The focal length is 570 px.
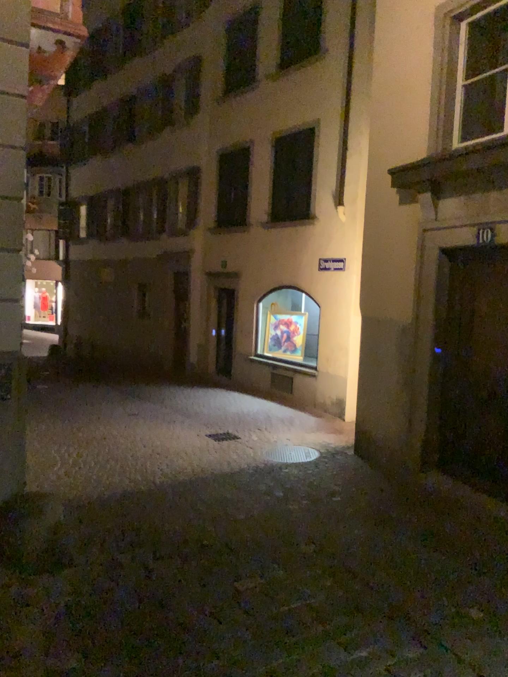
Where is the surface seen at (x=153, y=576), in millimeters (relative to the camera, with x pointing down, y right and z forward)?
(1519, -615, 3500)

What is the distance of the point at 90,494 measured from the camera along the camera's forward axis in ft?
16.2

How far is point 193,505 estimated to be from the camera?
4.78 m

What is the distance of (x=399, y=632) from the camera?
2.93m

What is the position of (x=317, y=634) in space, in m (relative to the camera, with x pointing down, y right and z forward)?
(1.54, 0.33, 2.88)

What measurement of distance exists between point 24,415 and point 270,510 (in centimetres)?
214

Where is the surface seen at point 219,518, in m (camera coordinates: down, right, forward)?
(1.49, -0.27, 4.50)

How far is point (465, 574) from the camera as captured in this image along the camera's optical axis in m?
3.62

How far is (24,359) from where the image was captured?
368 centimetres

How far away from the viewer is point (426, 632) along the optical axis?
116 inches

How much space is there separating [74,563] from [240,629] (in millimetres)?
1316

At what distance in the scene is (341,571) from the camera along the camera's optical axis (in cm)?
360

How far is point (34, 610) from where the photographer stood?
302cm

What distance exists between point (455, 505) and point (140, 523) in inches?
103

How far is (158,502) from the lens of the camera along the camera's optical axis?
189 inches
